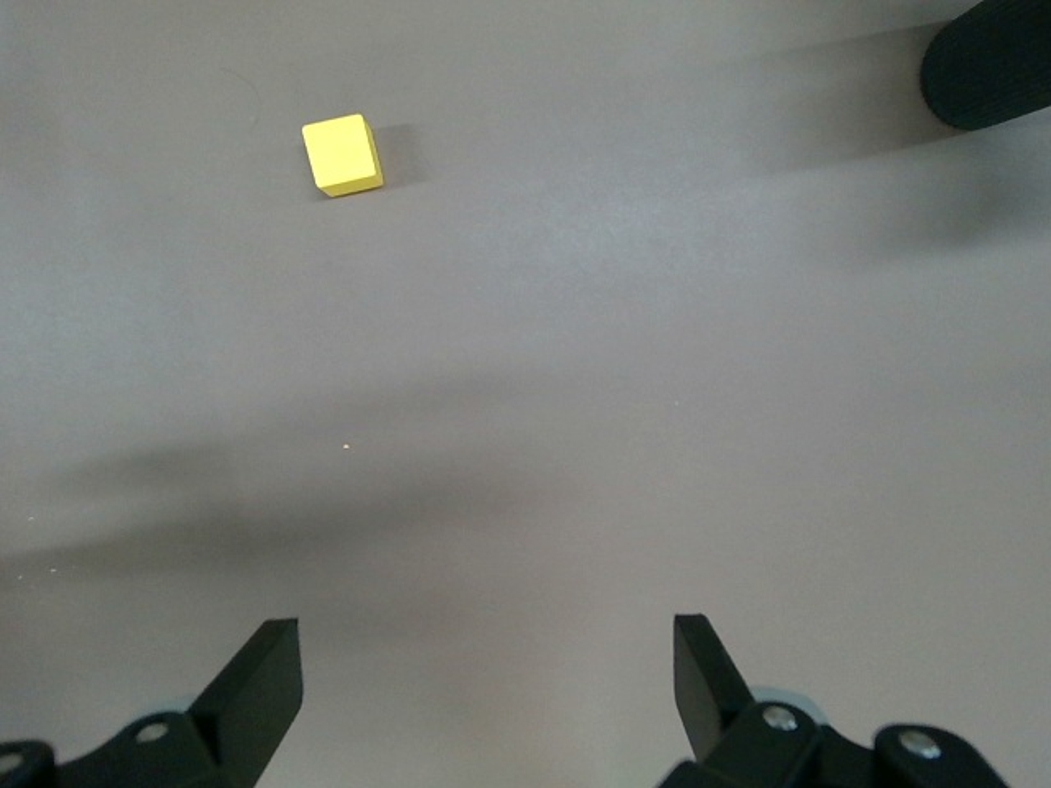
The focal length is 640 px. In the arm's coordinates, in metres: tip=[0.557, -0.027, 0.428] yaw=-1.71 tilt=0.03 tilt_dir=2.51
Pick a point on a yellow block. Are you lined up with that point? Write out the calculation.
Yellow block: pixel (340, 148)
Spot straight below the gripper: (519, 397)
Offset right in the picture ≈ -0.138 m
Offset up in the picture ≈ 0.209 m
Picture right, in the arm's axes = (cos(yaw), sin(yaw)) = (cos(-1.71), sin(-1.71)) = (-0.139, -0.990)
Picture up, in the arm's axes = (-sin(yaw), cos(yaw)) = (0.990, -0.139)
Move = offset right × picture right + offset up × picture up = -0.138 × (-0.139, -0.990) + 0.209 × (0.990, -0.139) = (0.226, 0.108) m
Goal = tip + move = (0.557, -0.027) + (0.226, 0.108) = (0.783, 0.081) m
Length of the move = √(0.226² + 0.108²) = 0.250 m
Lined up (within 0.02 m)? 0.250 ≥ 0.02, so no
